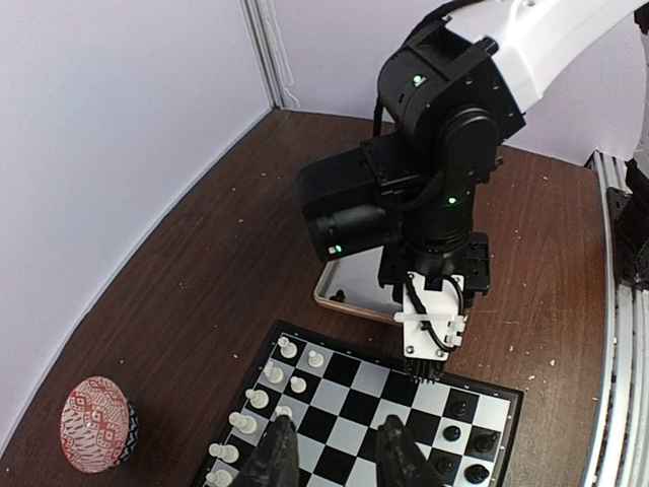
please estimate depth for the surface at (x=524, y=347)
Roughly is fine.
Answer: 33 cm
For this image, determine the depth of the surface at (x=536, y=142). Roughly is fine.
Answer: 58 cm
How far is the surface at (x=71, y=42) from me, looking through this camera? Roughly is fine.
Answer: 33 cm
How far is the surface at (x=257, y=291) away from the surface at (x=524, y=347)? Roughly is fine.
Answer: 34 cm
Is the surface at (x=257, y=291) less than 83 cm out from the lens?
Answer: Yes
Assess if the surface at (x=457, y=420) is at a larger distance from the camera than the surface at (x=547, y=179).
Answer: No
